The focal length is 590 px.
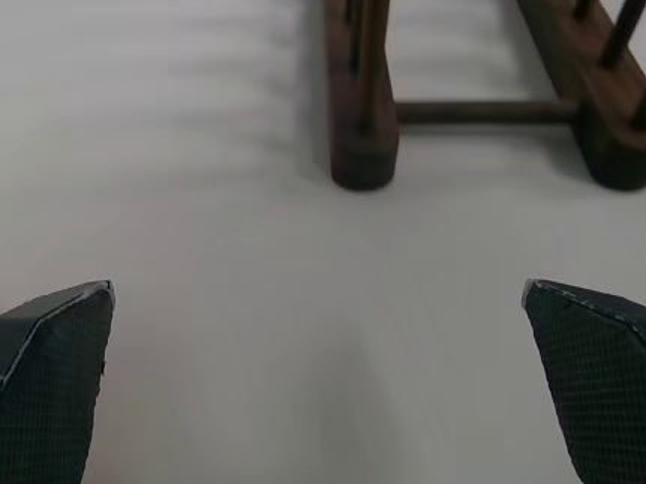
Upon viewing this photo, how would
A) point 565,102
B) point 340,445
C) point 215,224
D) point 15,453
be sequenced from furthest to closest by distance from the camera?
point 565,102 > point 215,224 > point 340,445 > point 15,453

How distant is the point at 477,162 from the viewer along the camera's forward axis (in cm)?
22.6

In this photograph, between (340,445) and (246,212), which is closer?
(340,445)

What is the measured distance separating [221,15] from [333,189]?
13.0cm

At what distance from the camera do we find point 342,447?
15.0cm

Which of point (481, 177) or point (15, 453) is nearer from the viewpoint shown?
point (15, 453)

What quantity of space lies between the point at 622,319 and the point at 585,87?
175 millimetres

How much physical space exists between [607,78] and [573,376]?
0.575 ft

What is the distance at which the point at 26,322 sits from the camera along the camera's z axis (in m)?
0.072

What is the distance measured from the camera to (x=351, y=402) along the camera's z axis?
0.519 ft

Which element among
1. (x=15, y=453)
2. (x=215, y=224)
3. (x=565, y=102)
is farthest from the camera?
(x=565, y=102)

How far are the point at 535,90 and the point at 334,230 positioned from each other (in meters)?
0.117

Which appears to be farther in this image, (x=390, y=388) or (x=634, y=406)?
(x=390, y=388)

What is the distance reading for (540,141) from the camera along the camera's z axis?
0.776 feet

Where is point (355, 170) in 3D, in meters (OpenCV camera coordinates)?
(0.011, -0.025, 0.208)

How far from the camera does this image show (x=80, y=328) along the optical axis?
0.275ft

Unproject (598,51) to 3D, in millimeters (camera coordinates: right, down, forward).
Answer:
(108, -75, 245)

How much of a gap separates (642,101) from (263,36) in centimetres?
15.8

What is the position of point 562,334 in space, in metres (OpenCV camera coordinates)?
(0.037, 0.014, 0.096)

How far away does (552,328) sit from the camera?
9.9 centimetres

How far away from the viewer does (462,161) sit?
226 millimetres

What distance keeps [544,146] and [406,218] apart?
69mm

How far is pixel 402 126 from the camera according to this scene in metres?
0.238
